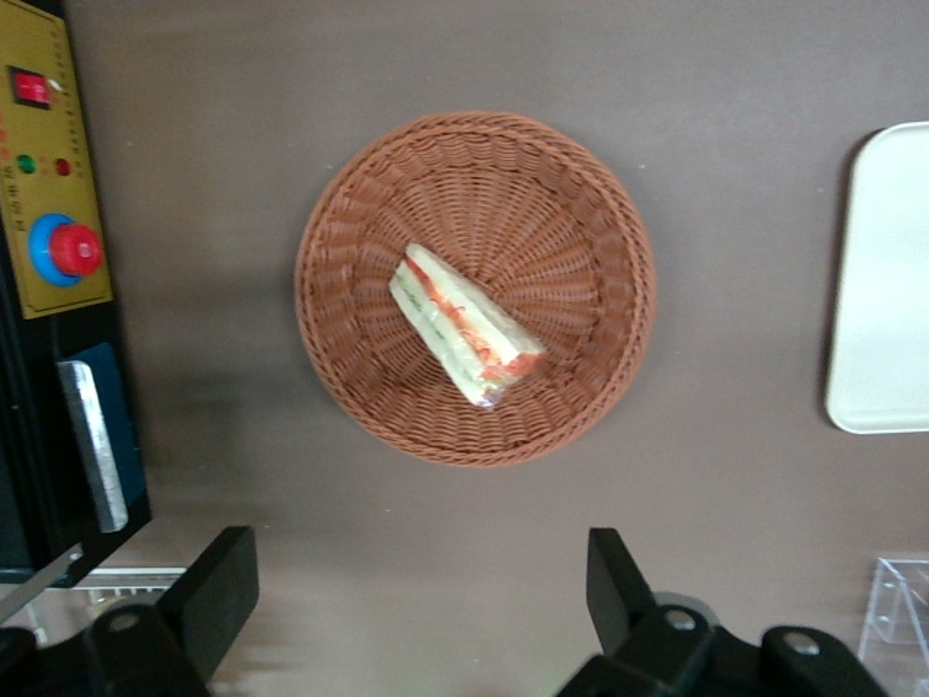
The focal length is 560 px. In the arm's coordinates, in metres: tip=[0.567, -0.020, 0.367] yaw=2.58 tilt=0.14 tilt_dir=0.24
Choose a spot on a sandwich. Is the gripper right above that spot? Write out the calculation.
Sandwich: at (465, 327)
Going straight down, the gripper lands at: (483, 335)
Gap right in the image ≈ -0.014 m
Gap up in the image ≈ 0.003 m
Image right, in the arm's axes = (cos(yaw), sin(yaw)) = (cos(2.58), sin(2.58)) = (-0.846, 0.533)
Image up, in the arm's axes = (-sin(yaw), cos(yaw)) = (-0.533, -0.846)
Move = gap right × image right + gap up × image up = -0.014 × (-0.846, 0.533) + 0.003 × (-0.533, -0.846) = (0.010, -0.010) m
New position = tip + move = (0.567, -0.020) + (0.010, -0.010) = (0.577, -0.030) m
Distance to move = √(0.010² + (-0.010)²) = 0.014 m
Lined up (within 0.02 m)? 0.014 < 0.02, so yes
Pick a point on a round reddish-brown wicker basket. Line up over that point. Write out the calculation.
Round reddish-brown wicker basket: at (349, 218)
Going straight down, the gripper lands at: (483, 335)
Gap right in the image ≈ -0.116 m
Gap up in the image ≈ 0.082 m
Image right, in the arm's axes = (cos(yaw), sin(yaw)) = (cos(2.58), sin(2.58)) = (-0.846, 0.533)
Image up, in the arm's axes = (-sin(yaw), cos(yaw)) = (-0.533, -0.846)
Move = gap right × image right + gap up × image up = -0.116 × (-0.846, 0.533) + 0.082 × (-0.533, -0.846) = (0.054, -0.131) m
New position = tip + move = (0.567, -0.020) + (0.054, -0.131) = (0.621, -0.151) m
Distance to move = √(0.054² + (-0.131)²) = 0.142 m
Already lined up (within 0.02 m)? 0.142 ≥ 0.02, so no
